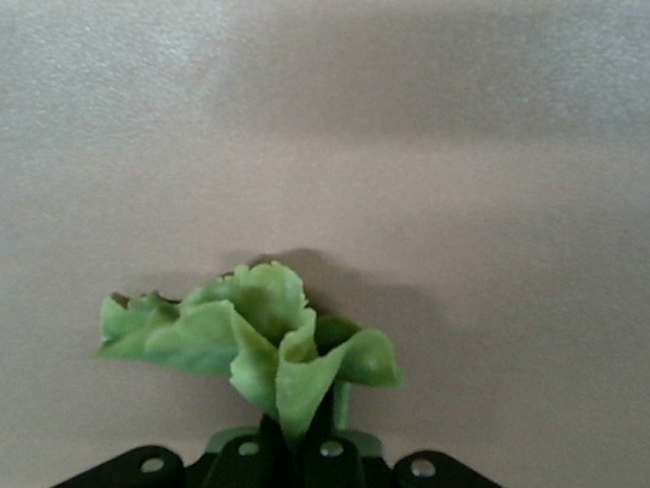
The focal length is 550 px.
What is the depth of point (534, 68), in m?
0.14
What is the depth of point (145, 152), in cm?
14.4
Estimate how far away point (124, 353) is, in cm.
15.3
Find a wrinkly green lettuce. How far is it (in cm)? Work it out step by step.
Pixel: (250, 329)
Edge pixels: (232, 384), (287, 267)
Span in the image = √((287 − 232)² + (384 − 267)²) = 129 px
Physical span ≈ 3.1 cm
Distance from the camera = focal length × physical span ÷ span in the image = 550 × 3.1 ÷ 129 = 13.2 cm
